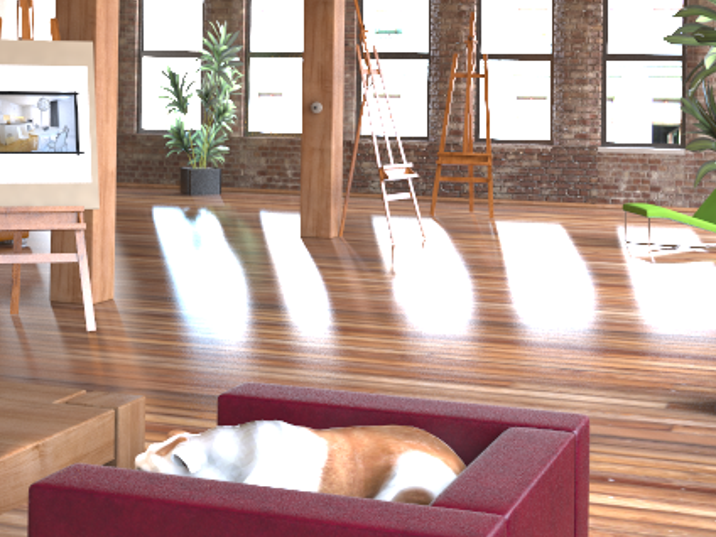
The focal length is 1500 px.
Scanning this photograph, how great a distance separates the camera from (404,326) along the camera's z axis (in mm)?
8498

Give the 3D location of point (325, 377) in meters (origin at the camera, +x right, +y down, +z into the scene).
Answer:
(-0.16, 0.49, 7.00)

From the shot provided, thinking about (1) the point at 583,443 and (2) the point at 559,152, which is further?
(2) the point at 559,152

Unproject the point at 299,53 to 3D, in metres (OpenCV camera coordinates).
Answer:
(-0.71, -2.64, 18.30)

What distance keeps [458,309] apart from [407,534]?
6605 mm

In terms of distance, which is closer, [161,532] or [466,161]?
[161,532]

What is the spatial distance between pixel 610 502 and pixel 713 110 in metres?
2.03

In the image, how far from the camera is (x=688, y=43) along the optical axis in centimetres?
625

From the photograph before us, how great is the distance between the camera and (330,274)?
1070 cm

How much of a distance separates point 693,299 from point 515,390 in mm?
3406

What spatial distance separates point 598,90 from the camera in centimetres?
1715

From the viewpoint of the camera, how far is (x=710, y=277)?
11.0m

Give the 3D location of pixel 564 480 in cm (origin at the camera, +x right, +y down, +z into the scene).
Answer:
(43, 44, 327)

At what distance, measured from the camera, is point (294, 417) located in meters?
3.60

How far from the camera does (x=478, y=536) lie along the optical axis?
2.60 m

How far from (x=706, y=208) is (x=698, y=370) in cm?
601

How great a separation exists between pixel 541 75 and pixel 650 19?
54.8 inches

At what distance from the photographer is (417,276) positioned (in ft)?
35.2

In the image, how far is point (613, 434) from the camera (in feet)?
19.8

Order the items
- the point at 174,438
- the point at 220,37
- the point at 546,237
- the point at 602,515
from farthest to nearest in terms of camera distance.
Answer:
the point at 220,37 → the point at 546,237 → the point at 602,515 → the point at 174,438

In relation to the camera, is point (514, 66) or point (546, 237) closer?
point (546, 237)

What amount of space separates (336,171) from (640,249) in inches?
105

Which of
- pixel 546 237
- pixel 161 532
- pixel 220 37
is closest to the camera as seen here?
pixel 161 532
